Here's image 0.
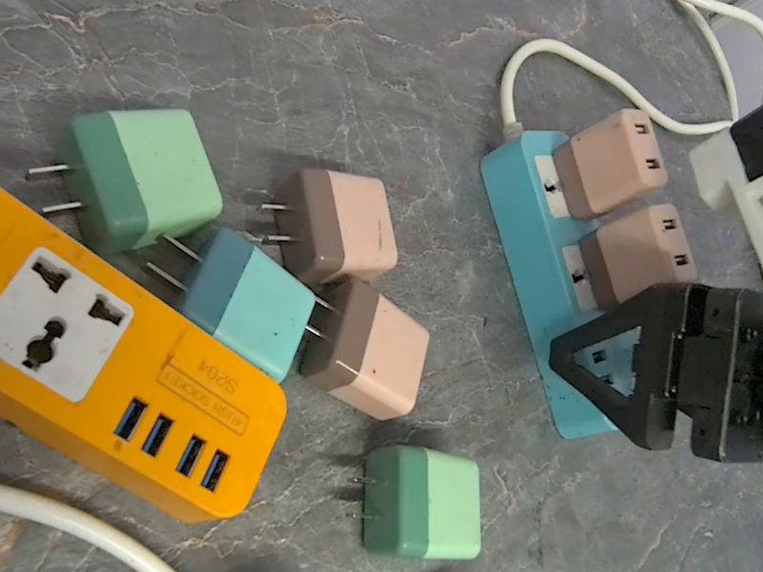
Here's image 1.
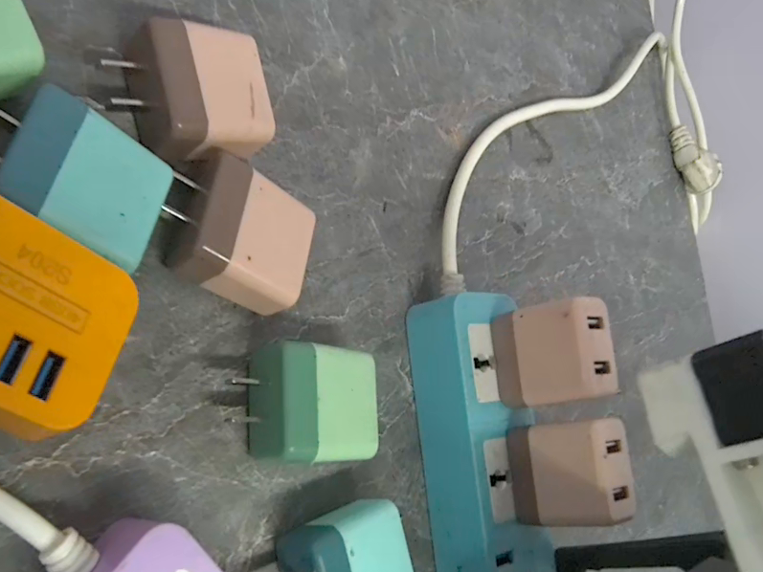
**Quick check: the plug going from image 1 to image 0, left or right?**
Left.

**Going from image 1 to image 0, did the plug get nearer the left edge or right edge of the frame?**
Left edge.

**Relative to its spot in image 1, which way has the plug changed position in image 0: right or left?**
Left.

